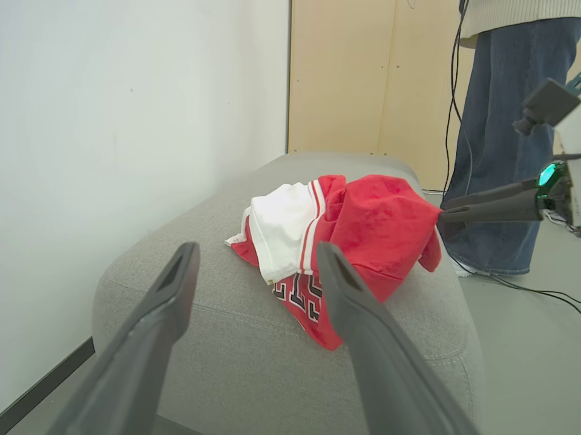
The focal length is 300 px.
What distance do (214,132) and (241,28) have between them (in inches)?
18.16

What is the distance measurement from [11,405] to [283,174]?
0.780 m

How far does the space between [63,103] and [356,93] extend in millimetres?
1459

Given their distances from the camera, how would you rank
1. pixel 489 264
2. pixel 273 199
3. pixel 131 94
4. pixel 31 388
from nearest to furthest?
pixel 273 199 → pixel 31 388 → pixel 131 94 → pixel 489 264

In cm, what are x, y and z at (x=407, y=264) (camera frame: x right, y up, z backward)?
(11.4, -4.6, -30.0)

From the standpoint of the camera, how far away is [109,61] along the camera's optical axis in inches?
23.55

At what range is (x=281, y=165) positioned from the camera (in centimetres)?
94.9

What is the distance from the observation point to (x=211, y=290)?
37.8 cm

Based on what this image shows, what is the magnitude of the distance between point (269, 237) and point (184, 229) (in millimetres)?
214

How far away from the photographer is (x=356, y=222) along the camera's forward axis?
0.306 m

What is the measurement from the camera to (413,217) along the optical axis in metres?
0.306

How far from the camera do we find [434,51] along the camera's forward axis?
152.2 cm

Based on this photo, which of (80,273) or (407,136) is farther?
(407,136)

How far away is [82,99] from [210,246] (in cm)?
42.9

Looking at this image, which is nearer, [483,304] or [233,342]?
[233,342]

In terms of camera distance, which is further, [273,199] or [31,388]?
[31,388]

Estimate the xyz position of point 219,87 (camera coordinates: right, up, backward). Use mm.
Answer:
(-262, 481, -1063)

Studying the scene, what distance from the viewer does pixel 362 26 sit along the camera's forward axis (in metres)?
1.531

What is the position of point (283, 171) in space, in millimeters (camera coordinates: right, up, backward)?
(-21, 133, -866)

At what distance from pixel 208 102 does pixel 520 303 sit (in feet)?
3.891

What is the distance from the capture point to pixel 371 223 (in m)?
0.305

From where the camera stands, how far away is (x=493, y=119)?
936 mm

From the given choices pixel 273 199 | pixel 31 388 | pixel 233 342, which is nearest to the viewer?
pixel 233 342
